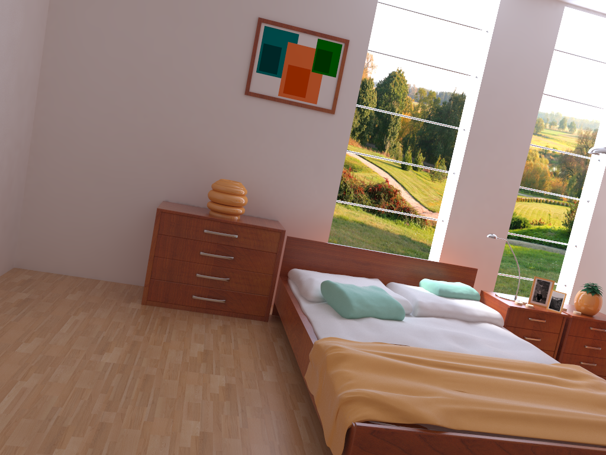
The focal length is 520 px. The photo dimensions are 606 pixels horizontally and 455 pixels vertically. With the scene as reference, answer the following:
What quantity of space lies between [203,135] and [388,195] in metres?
2.98

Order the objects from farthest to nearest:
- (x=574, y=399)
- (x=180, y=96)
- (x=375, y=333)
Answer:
(x=180, y=96)
(x=375, y=333)
(x=574, y=399)

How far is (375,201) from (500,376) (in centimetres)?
388

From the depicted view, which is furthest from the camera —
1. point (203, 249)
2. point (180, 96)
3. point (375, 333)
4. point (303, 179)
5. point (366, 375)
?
point (303, 179)

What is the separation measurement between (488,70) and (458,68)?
85.2 inches

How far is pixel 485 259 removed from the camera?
13.5ft

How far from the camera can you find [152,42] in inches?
136

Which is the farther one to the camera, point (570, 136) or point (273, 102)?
point (570, 136)

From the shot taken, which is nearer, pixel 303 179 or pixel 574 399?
pixel 574 399

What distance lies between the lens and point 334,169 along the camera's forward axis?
3.78 m

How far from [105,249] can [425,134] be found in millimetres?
3842

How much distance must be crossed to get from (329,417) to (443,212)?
8.39 ft

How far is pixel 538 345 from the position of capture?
3.49 m

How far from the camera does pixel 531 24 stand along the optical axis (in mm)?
3862

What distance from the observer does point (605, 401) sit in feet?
7.26

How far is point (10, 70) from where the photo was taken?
9.51ft

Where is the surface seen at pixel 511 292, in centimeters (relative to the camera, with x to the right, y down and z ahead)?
(243, 76, 613)

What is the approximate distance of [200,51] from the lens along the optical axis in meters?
3.51

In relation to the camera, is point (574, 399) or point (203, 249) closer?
point (574, 399)

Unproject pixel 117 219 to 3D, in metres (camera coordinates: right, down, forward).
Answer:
(-1.27, -0.05, 3.59)

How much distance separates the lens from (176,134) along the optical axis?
3.56m

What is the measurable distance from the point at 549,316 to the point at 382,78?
3.35 meters

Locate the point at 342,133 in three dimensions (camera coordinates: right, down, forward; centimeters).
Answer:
(29, -67, 375)
